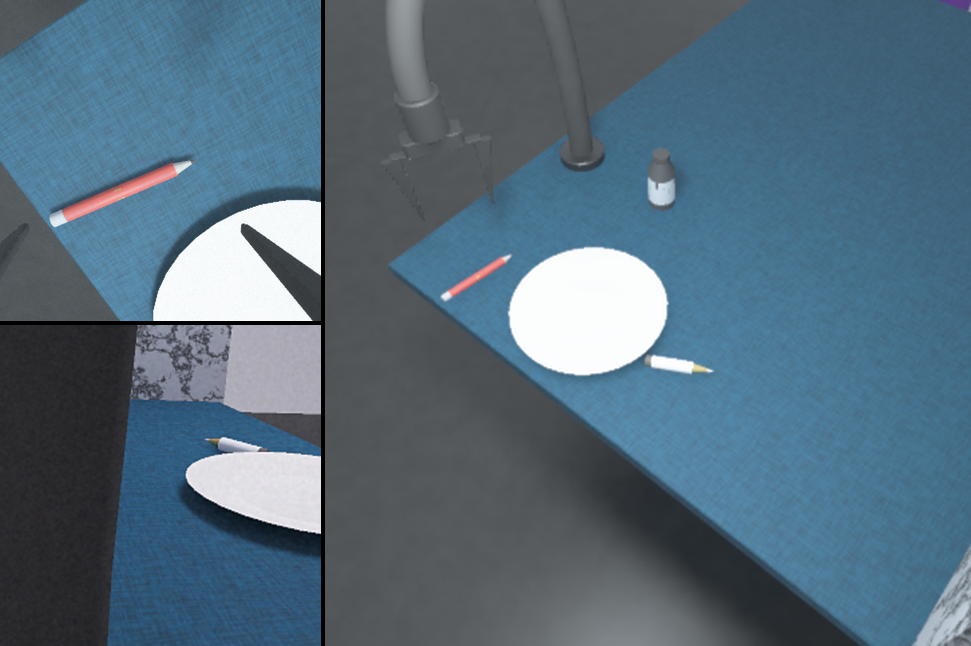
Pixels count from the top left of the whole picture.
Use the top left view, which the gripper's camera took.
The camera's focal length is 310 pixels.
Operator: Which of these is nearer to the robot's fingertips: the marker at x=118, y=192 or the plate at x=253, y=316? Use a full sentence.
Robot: Looking at the marker at x=118, y=192 and the plate at x=253, y=316, the one closer to the robot's fingers is the marker.
